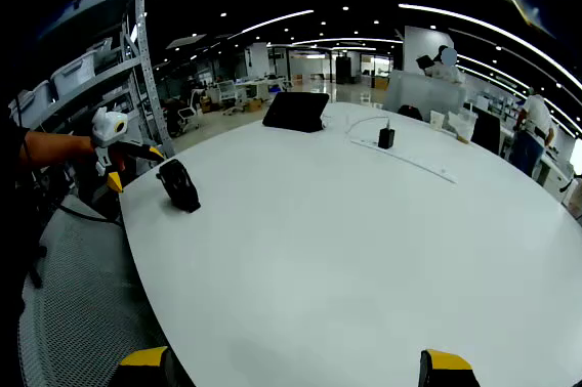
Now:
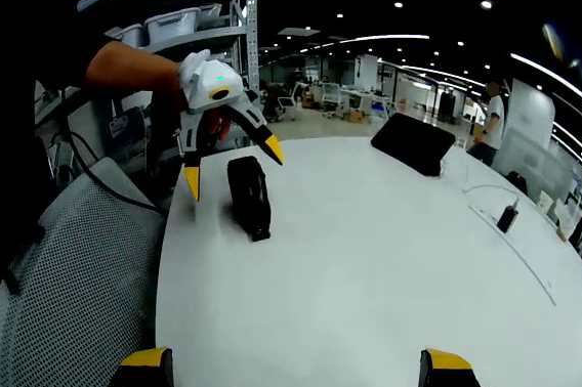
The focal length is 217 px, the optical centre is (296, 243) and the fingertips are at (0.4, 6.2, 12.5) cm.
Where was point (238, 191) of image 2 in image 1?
[170, 185]
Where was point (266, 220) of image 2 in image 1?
[195, 197]
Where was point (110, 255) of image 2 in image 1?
[94, 253]
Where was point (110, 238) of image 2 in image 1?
[90, 243]
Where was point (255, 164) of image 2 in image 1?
[177, 163]
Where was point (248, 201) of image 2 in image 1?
[178, 188]
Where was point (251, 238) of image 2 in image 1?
[187, 212]
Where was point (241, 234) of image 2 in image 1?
[180, 212]
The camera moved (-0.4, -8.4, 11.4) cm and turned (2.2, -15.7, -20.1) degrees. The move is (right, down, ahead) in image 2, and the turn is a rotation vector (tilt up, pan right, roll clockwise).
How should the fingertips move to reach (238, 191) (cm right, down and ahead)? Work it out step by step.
In image 1: (170, 185)
Lens distortion: too large to triangulate
Depth ≈ 27.3 cm
Right of the camera ≈ -7.6 cm
Down from the camera ≈ -6.7 cm
Offset = (right, down, depth) − fingertips = (-7.6, -6.7, 27.3) − (0.4, 6.2, 12.5) = (-8.0, -12.9, 14.8) cm
Between the fingers? no
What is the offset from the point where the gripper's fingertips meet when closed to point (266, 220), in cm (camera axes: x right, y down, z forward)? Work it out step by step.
In image 1: (195, 197)
Lens distortion: too large to triangulate
Depth ≈ 27.4 cm
Right of the camera = (x − centre x) × depth / focal length = (266 − 296) × 27.4 / 217 = -3.8 cm
Down from the camera = (y − centre y) × depth / focal length = (220 − 243) × 27.4 / 217 = -2.9 cm
Offset = (right, down, depth) − fingertips = (-3.8, -2.9, 27.4) − (0.4, 6.2, 12.5) = (-4.2, -9.1, 14.9) cm
Between the fingers? no
